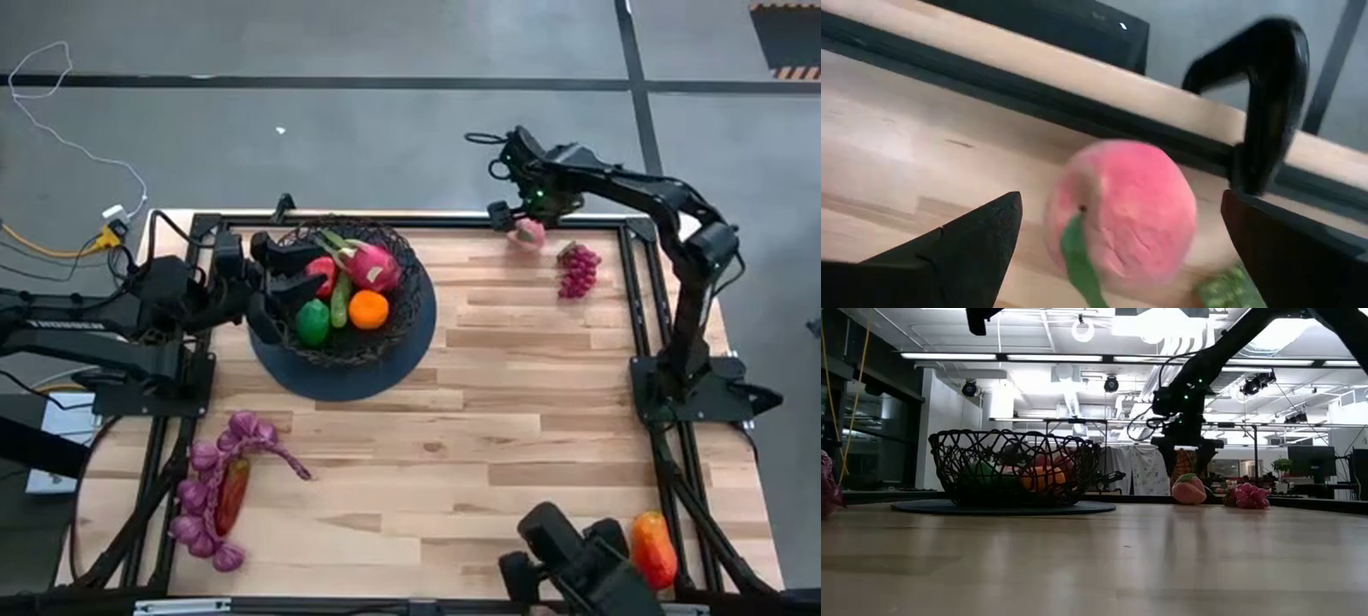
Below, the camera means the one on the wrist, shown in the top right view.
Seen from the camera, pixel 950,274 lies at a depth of 6.3 centimetres.
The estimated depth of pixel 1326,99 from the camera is 18.1 centimetres.
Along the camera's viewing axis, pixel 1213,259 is 18.7 centimetres out.
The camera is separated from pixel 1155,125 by 17.3 centimetres.
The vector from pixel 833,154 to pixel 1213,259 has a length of 25.6 centimetres.
